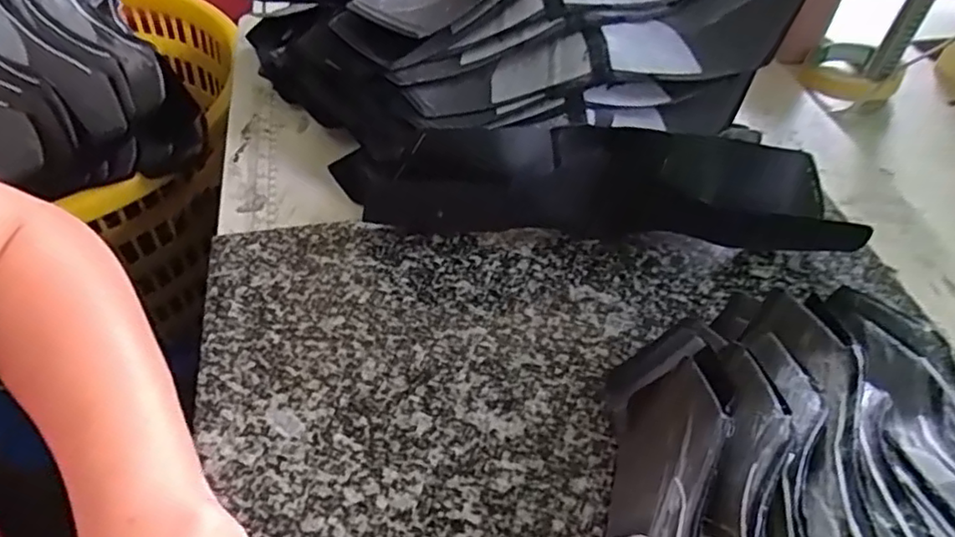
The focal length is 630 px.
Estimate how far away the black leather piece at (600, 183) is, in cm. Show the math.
Edge pixels: (327, 169), (822, 197)
True size ≈ 33.5 cm
Size in pixels = √((822 − 327)² + (197 − 169)²) = 496 px
Depth = focal length × true size / size in pixels = 630 × 33.5 / 496 = 42.6 cm
